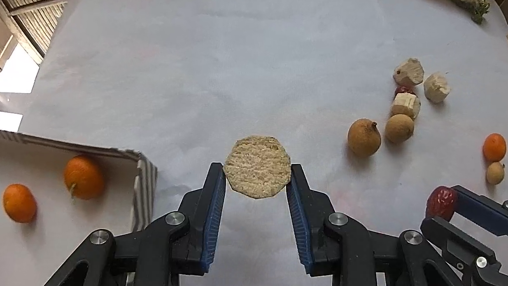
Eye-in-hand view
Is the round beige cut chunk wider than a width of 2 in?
nope
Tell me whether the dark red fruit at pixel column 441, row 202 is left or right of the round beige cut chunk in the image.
right
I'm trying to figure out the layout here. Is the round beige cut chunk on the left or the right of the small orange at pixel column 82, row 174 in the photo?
right
